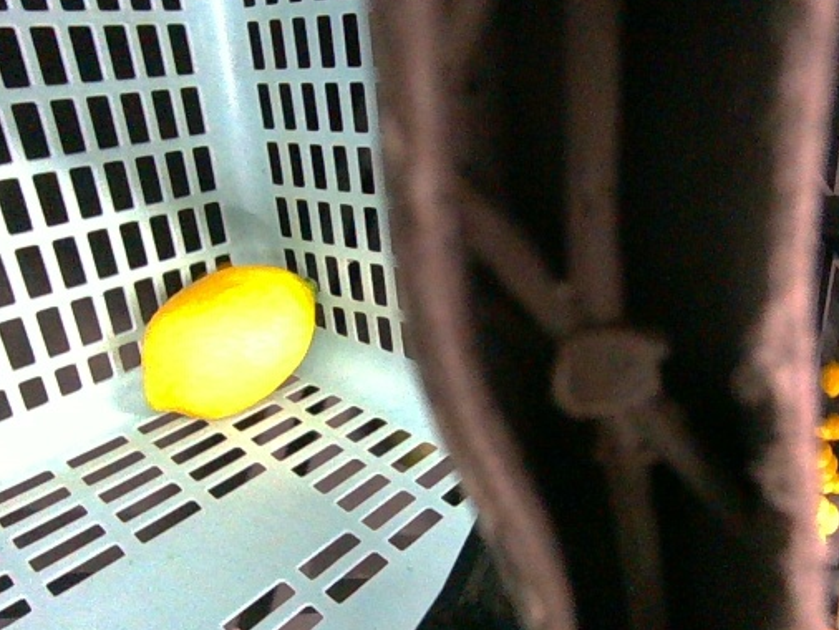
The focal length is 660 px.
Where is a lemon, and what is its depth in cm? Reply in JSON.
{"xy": [229, 339], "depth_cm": 29.2}
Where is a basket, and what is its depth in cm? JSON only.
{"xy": [218, 62], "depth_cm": 29.4}
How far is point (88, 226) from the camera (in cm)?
27.3
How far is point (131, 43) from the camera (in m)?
0.270
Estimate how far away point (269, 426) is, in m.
0.294
